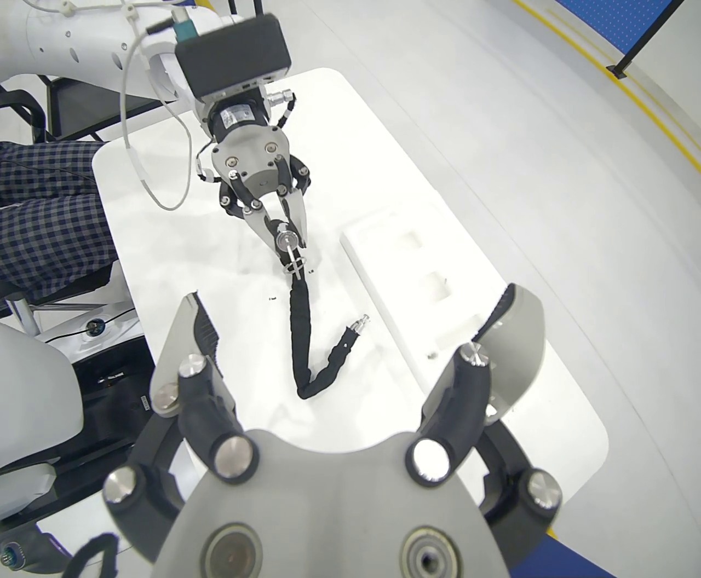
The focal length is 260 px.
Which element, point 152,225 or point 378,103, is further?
point 378,103

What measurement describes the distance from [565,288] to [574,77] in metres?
1.772

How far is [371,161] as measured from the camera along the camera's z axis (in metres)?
0.557

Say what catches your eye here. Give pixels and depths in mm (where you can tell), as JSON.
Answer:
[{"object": "black sheathed cable", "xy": [301, 329]}, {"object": "small metal pin", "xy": [358, 325], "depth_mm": 448}, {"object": "foam tray", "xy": [384, 264], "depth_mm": 453}]

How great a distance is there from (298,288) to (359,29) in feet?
7.197

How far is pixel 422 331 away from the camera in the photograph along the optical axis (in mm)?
421

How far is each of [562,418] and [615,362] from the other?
1.053 meters

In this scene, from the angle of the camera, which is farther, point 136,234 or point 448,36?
point 448,36

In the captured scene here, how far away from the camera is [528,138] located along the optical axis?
1487 millimetres

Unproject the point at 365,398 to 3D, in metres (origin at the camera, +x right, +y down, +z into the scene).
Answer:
(0.033, 0.195, 0.414)

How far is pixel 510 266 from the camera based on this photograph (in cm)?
119.6

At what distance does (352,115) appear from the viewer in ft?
1.944

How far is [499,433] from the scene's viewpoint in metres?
0.078

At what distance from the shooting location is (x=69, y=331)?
61.4 cm

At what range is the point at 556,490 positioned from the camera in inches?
2.30

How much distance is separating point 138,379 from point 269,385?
0.545m

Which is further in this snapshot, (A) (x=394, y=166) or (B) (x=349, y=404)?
(A) (x=394, y=166)

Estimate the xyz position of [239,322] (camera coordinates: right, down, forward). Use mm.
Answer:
(-176, 78, 437)
